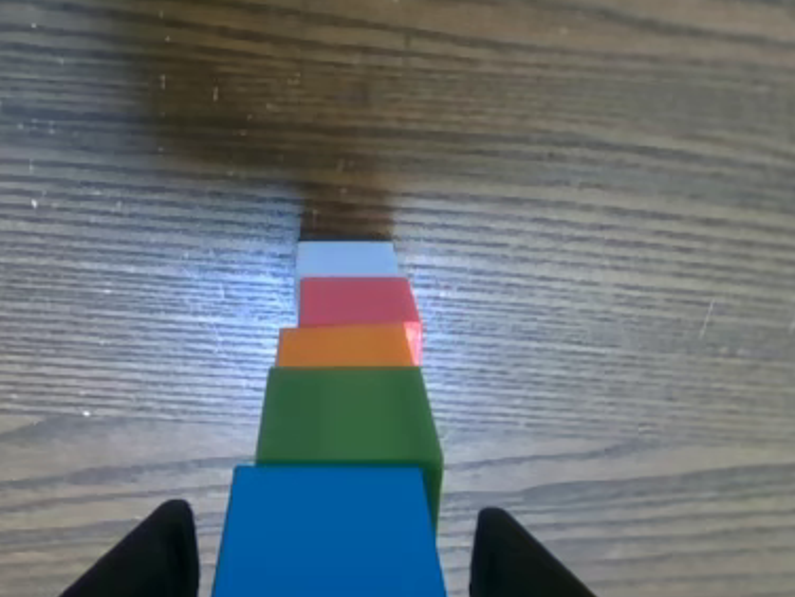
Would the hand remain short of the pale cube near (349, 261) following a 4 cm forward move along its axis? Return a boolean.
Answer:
True
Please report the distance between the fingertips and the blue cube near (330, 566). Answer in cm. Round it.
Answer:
2 cm.
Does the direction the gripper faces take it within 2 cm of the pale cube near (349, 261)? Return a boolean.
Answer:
True
